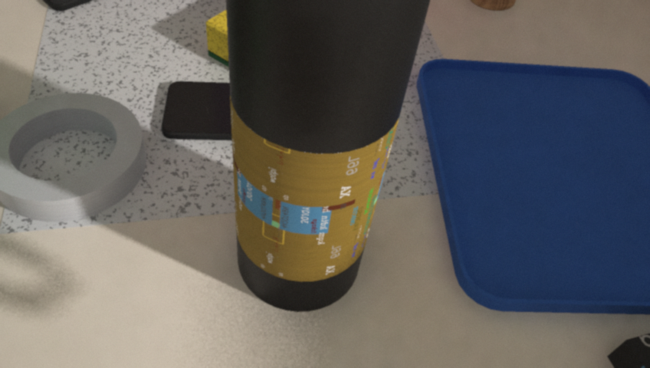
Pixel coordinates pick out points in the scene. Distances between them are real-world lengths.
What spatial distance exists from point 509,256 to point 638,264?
0.100 m

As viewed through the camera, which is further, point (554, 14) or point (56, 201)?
point (554, 14)

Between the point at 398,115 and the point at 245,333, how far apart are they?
7.09 inches

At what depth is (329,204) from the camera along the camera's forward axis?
287mm

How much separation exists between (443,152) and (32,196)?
32.1cm

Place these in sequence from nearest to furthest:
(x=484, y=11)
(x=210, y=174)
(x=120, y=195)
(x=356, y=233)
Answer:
(x=356, y=233), (x=120, y=195), (x=210, y=174), (x=484, y=11)

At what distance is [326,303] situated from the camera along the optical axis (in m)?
0.375

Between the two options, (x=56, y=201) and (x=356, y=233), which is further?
(x=56, y=201)

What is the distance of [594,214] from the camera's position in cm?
45.1

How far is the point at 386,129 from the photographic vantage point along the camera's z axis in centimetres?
26.6

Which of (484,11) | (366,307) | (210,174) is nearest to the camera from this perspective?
(366,307)

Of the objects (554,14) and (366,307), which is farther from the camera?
(554,14)

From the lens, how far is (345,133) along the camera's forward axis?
24.9 centimetres

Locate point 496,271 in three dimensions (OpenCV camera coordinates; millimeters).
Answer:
(125, 63, 407)

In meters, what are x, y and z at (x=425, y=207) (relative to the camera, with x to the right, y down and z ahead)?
(0.080, 0.019, 0.444)

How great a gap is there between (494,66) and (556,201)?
16.7cm

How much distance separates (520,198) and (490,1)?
0.290 meters

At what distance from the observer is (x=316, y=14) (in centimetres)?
20.2

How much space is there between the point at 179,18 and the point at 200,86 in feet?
0.395

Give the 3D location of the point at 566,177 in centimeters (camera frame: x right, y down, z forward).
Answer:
(20.6, -0.6, 47.5)

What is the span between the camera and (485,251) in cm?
41.7

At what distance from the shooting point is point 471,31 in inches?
24.11

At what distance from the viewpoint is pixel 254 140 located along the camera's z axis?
26.6cm
